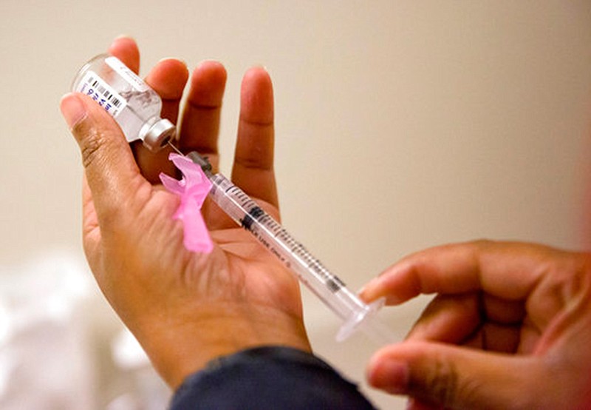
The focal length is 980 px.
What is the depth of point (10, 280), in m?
0.487
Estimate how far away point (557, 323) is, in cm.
30.8
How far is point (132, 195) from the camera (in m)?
0.348
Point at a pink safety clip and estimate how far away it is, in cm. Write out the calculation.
Pixel: (190, 202)
Endpoints: (180, 155), (200, 252)
Apparent size = √((200 - 180)² + (252 - 155)²) = 99 px
Real size ≈ 3.7 cm
Depth = focal length · real size / apparent size = 980 · 3.7 / 99 = 36.6 cm
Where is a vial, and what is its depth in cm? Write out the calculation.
Pixel: (125, 100)
Endpoints: (86, 63), (168, 141)
Apparent size = √((168 - 86)² + (141 - 63)²) = 113 px
Real size ≈ 4.2 cm
Depth = focal length · real size / apparent size = 980 · 4.2 / 113 = 36.4 cm
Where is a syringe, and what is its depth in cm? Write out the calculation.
Pixel: (295, 257)
Endpoints: (169, 143), (393, 341)
Apparent size = √((393 - 169)² + (341 - 143)²) = 299 px
Real size ≈ 10.5 cm
Depth = focal length · real size / apparent size = 980 · 10.5 / 299 = 34.4 cm
